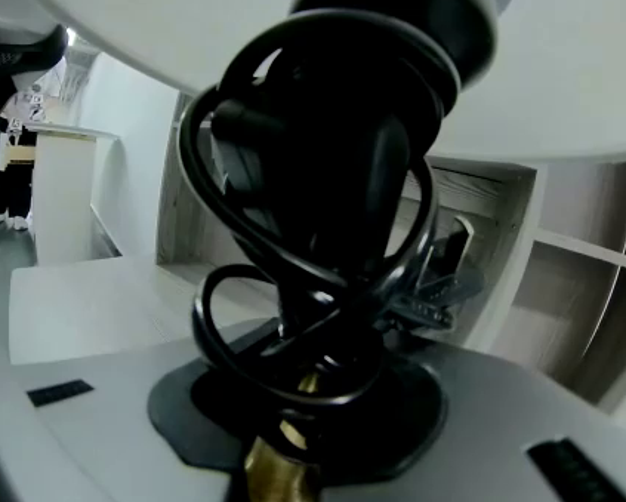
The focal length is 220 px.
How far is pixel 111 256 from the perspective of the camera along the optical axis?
1069 millimetres

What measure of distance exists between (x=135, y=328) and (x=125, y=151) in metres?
1.156

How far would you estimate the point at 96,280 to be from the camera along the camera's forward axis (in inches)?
13.15

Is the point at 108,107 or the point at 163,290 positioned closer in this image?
the point at 163,290

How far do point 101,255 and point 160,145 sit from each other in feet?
2.936

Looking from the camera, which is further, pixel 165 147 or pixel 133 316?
pixel 165 147

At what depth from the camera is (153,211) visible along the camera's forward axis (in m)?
0.765

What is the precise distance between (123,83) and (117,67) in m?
0.450

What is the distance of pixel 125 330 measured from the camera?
26.8 centimetres

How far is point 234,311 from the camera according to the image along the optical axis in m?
0.400

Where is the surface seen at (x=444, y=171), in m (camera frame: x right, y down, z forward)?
(0.189, -0.107, 0.280)

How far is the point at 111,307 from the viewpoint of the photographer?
295 mm

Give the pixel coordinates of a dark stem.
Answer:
(339, 205)

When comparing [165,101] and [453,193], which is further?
[165,101]

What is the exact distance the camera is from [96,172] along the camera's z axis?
1204 mm

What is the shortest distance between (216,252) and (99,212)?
144.3 centimetres

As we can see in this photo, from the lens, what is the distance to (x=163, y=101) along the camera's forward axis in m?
0.668

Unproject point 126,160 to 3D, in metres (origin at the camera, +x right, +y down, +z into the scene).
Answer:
(-0.982, -0.439, 0.885)
